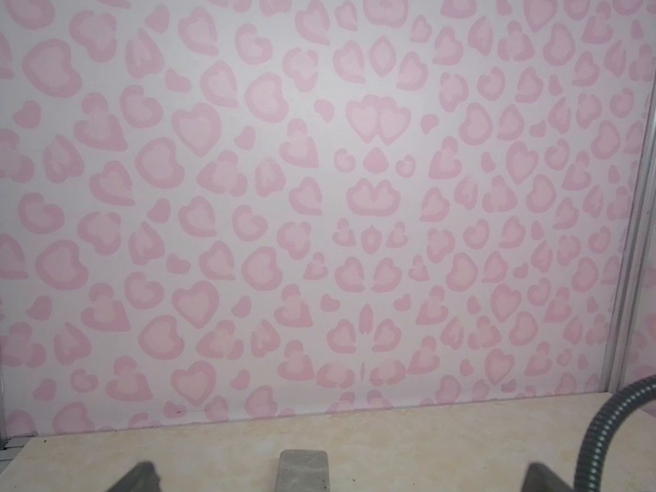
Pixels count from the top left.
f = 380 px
Measured in 3D, the distance from the point at (270, 48) to the point at (203, 245) is 13 inches.
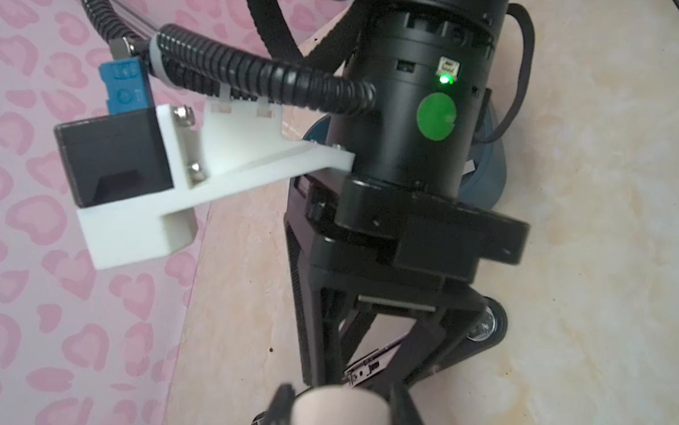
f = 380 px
Measured in 3D, the distance from the point at (56, 79) to the point at (26, 361) is 16 inches.
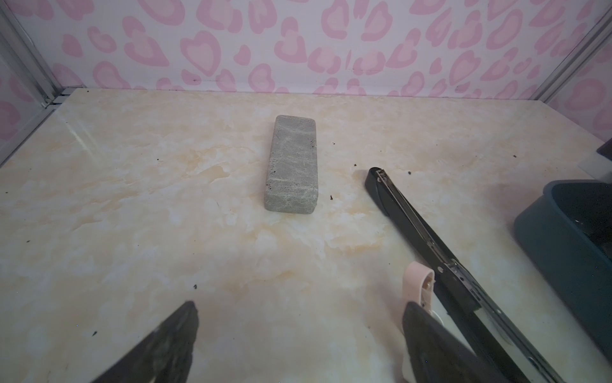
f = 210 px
Measured in 3D, the distance from the point at (341, 236) to the point at (542, 307) is 9 inches.
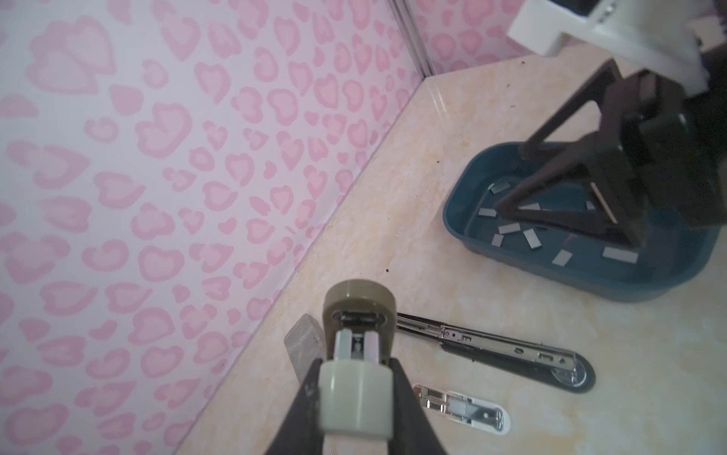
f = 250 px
Measured in 3D, the distance from the point at (492, 358) to the point at (522, 251) is 6 inches.
